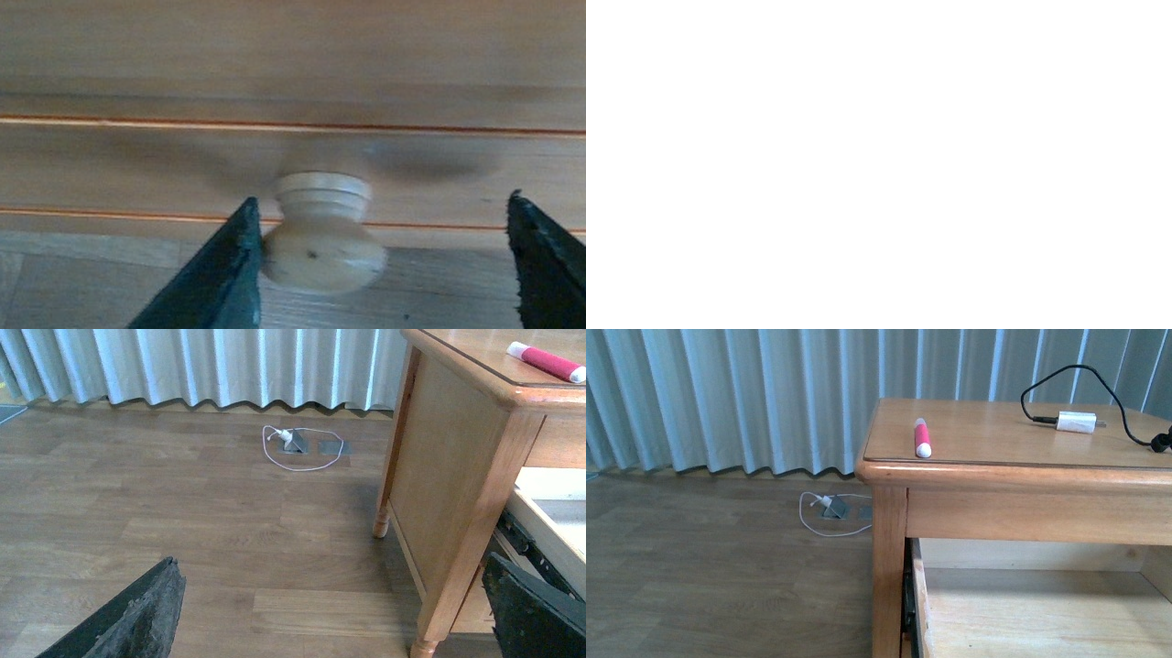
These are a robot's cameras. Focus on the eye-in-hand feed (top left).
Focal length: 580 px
**Question:** Give your best guess for how wide the round knob at pixel (323, 231) is. I need it in centimeters. Reply in plain English.
**Answer:** Approximately 1.7 centimeters.

**Question:** distance camera the round knob at pixel (323, 231)
I need it in centimeters. Reply in plain English.
**Answer:** The round knob at pixel (323, 231) sits about 9.5 centimeters away.

